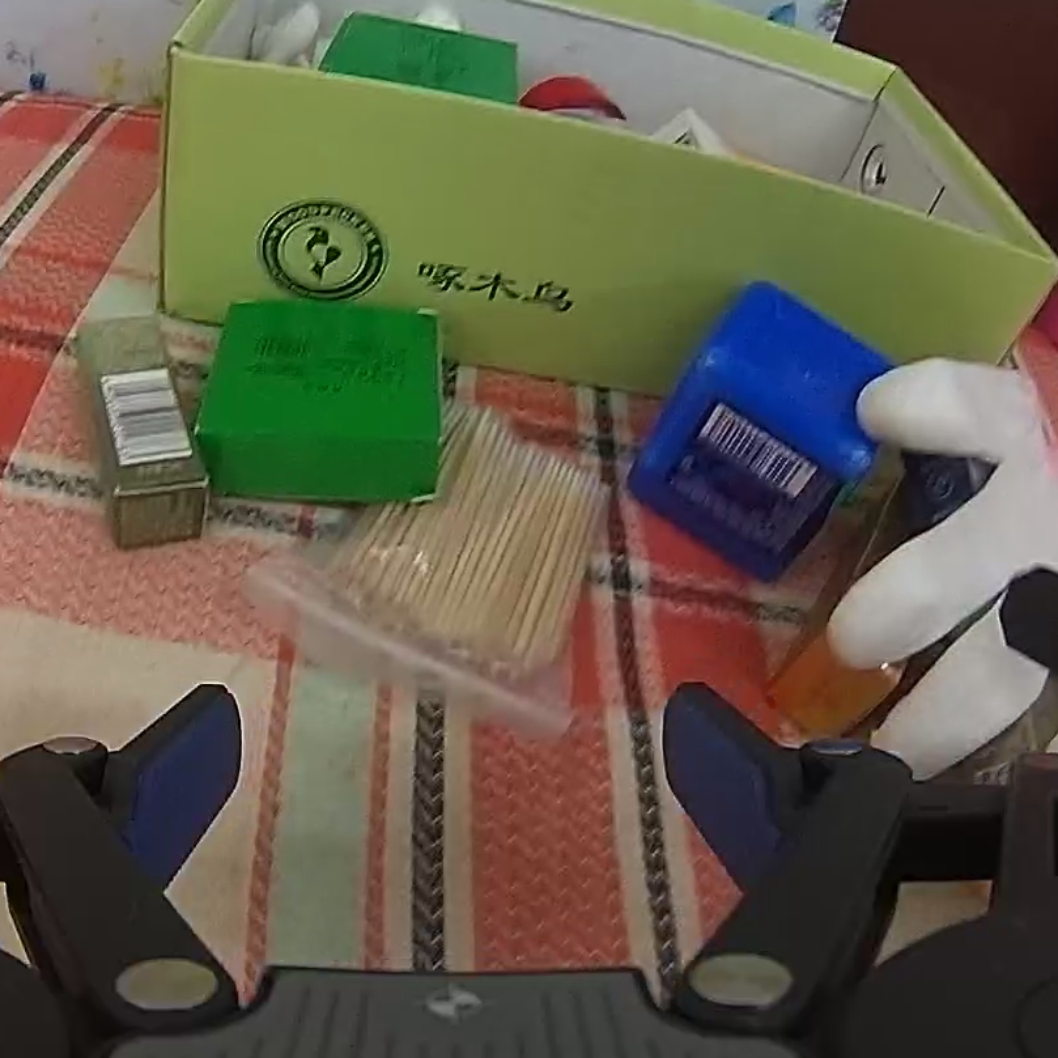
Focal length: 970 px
Prompt: which is narrower irl: the small green carton seen at (322,402) or the green box seen at (569,249)?
A: the green box
B: the small green carton
Response: B

Prompt: Left or right: which way does the small green carton seen at (322,402) travel to reach the green box seen at (569,249) in this shot?
A: left
B: right
Response: B

